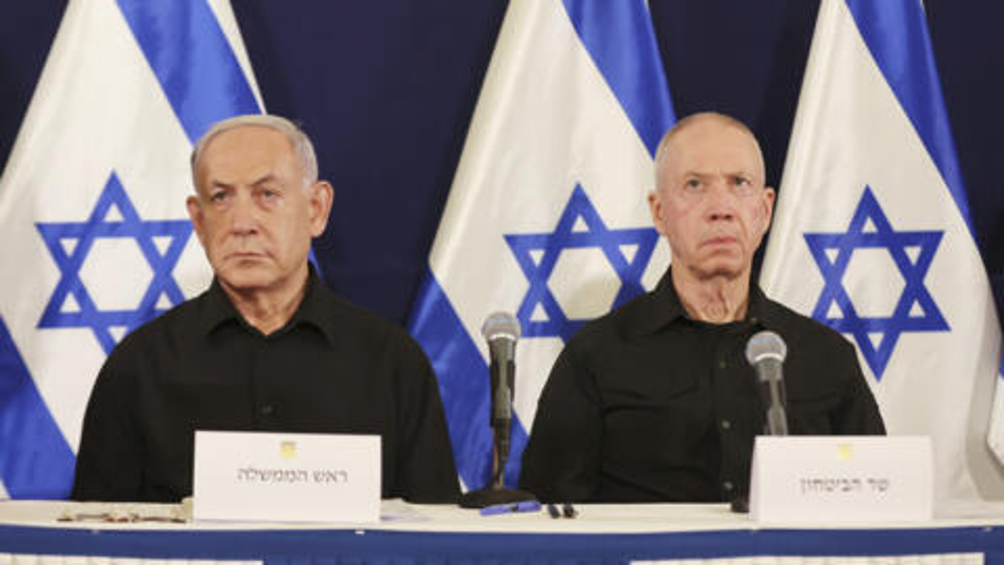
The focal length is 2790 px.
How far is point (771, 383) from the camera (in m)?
4.38
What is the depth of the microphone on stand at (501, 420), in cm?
462.1
